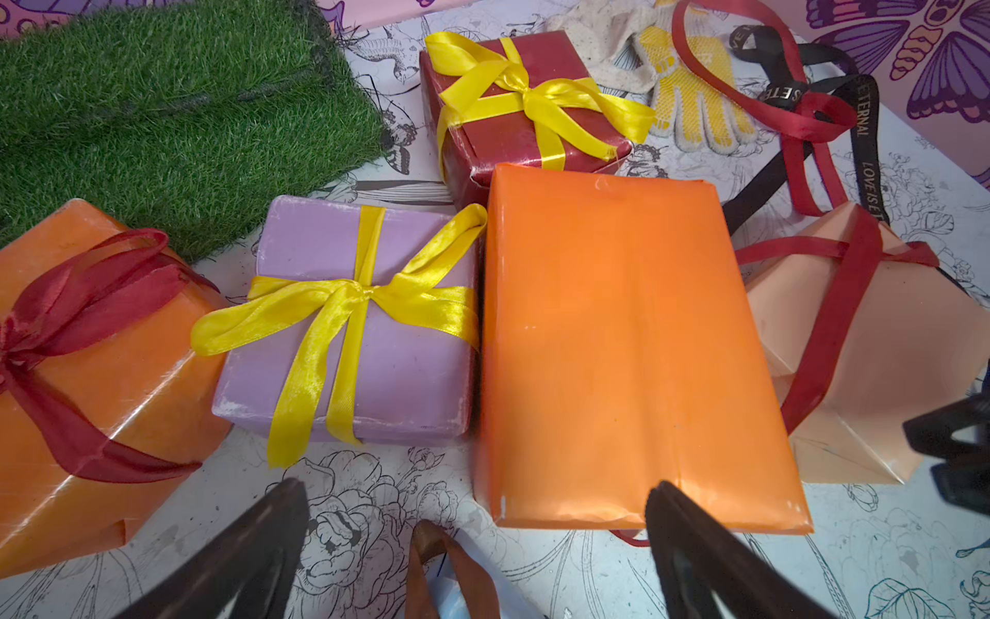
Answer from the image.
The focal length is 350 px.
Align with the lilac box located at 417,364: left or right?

left

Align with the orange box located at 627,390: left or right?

right

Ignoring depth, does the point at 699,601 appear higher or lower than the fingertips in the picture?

lower

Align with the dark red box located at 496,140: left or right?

right

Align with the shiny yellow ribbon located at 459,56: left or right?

left

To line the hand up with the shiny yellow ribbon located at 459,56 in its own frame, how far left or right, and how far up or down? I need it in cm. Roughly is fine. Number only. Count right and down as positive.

(-1, -12)

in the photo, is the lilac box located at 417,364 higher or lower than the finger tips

higher

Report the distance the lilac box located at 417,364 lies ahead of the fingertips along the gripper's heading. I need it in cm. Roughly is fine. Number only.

9

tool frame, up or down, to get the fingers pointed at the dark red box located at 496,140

up

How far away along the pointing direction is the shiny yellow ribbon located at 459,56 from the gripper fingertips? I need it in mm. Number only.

244

